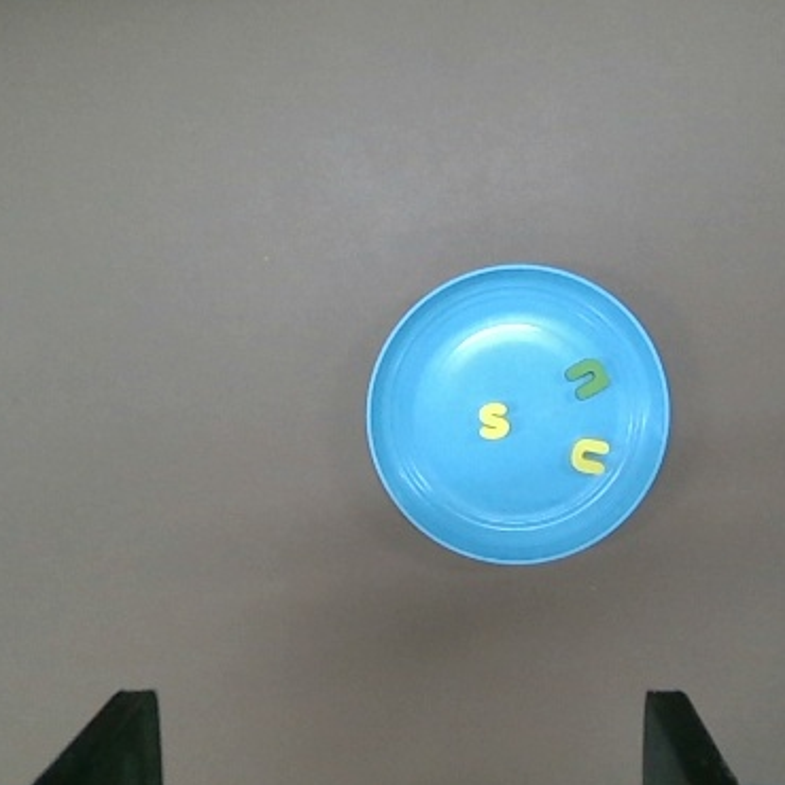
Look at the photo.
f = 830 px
How far is the blue plate at (x=518, y=419) from the tool's pointing line, up or down, in the wrist camera image? Up 1.4 cm
How far is the blue plate at (x=518, y=419) laterally from where the fingertips are? Right 5.1 cm
Along the gripper's pointing direction, how far is the fingertip plane from the blue plate at (x=518, y=419)? Approx. 39.2 cm
